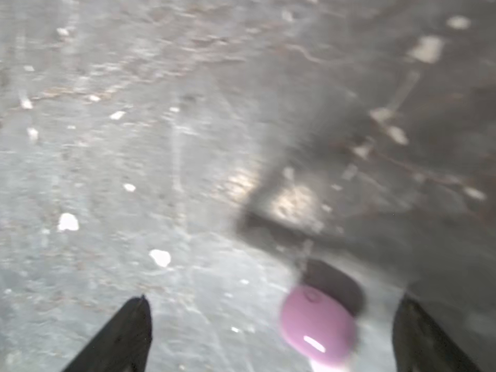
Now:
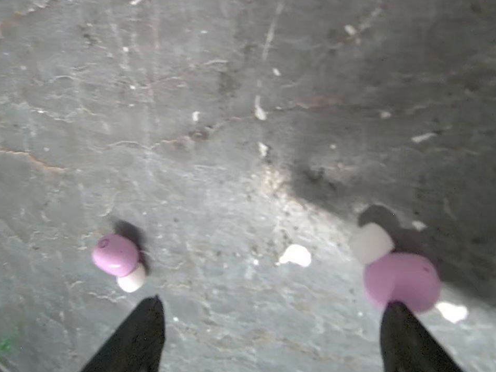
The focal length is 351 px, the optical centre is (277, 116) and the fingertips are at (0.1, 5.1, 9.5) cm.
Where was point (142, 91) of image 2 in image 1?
out of view
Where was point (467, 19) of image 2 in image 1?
[121, 20]
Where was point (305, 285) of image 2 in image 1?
[78, 247]
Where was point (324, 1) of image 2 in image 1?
[45, 9]
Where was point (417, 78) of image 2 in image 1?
[106, 68]
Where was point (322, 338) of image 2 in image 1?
[96, 293]
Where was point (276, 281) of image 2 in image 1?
[61, 246]
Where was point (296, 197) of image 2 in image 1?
[59, 172]
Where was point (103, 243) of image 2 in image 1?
out of view
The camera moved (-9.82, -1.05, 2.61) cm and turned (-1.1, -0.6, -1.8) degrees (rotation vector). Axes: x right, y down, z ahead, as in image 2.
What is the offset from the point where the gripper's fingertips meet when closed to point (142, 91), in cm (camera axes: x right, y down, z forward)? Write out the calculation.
Match in image 1: out of view, so can't triangulate
Estimated depth ≈ 14.5 cm
Right of the camera = (x - centre x) × depth / focal length = (142 - 277) × 14.5 / 351 = -5.6 cm
Down from the camera = (y - centre y) × depth / focal length = (91 - 116) × 14.5 / 351 = -1.0 cm
Offset = (right, down, depth) - fingertips = (-5.6, -1.0, 14.5) - (0.1, 5.1, 9.5) = (-5.7, -6.1, 5.0) cm
Would closing now pinch that exact spot? no
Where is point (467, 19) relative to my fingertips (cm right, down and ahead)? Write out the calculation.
Match in image 1: (121, 20)
Lens distortion: small
Corrected for the turn = (121, 20) rotated by (1.1, 0.6, 1.8) degrees = (128, 8)
Parallax in x = 128 - 467 = -339 px
Pixels from centre = 128 - 277 = -149 px
Depth = (focal length × move right - pixels from centre × move ahead) / parallax = (351 × (-9.82) - (-149) × 2.61) / (-339) = (-3446.82 - (-388.89)) / (-339) = -3057.93 / (-339) = 9.0 cm
Right of the camera ≈ 4.9 cm
Down from the camera ≈ -2.3 cm
Offset = (right, down, depth) - fingertips = (4.9, -2.3, 9.0) - (0.1, 5.1, 9.5) = (4.8, -7.4, -0.5) cm
Would closing now pinch that exact spot? no
